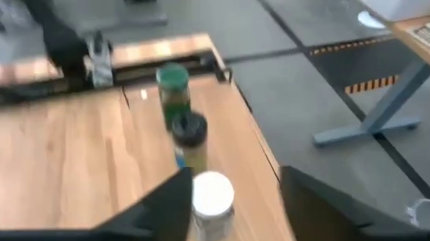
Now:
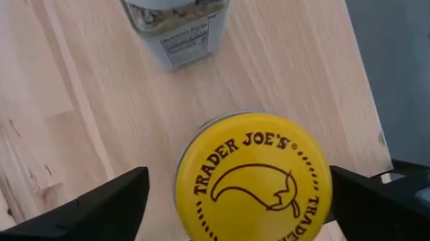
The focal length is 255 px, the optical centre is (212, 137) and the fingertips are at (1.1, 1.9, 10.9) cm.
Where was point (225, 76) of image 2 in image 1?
out of view
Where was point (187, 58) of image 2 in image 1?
[213, 238]
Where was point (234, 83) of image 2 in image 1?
out of view
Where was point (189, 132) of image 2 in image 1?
out of view
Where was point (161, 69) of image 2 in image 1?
out of view
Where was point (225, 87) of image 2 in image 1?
out of view
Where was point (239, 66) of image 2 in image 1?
out of view
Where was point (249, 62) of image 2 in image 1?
out of view
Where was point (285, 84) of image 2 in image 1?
out of view
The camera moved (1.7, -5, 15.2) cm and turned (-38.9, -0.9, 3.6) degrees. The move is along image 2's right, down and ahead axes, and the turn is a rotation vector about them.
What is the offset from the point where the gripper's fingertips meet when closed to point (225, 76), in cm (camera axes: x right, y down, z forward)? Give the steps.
In image 1: out of view, so can't triangulate
Depth ≈ 17.8 cm
Right of the camera = (x - centre x) * depth / focal length = (225 - 212) * 17.8 / 255 = 0.9 cm
Down from the camera = (y - centre y) * depth / focal length = (76 - 137) * 17.8 / 255 = -4.3 cm
Offset = (right, down, depth) - fingertips = (0.9, -4.3, 17.8) - (1.1, 1.9, 10.9) = (-0.2, -6.2, 6.9) cm
Is that point where the fingertips would close? no
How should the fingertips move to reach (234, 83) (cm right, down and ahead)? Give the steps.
In image 1: out of view, so can't triangulate
Depth ≈ 17.8 cm
Right of the camera = (x - centre x) * depth / focal length = (234 - 212) * 17.8 / 255 = 1.5 cm
Down from the camera = (y - centre y) * depth / focal length = (83 - 137) * 17.8 / 255 = -3.8 cm
Offset = (right, down, depth) - fingertips = (1.5, -3.8, 17.8) - (1.1, 1.9, 10.9) = (0.4, -5.7, 6.9) cm
Is that point where the fingertips would close? no
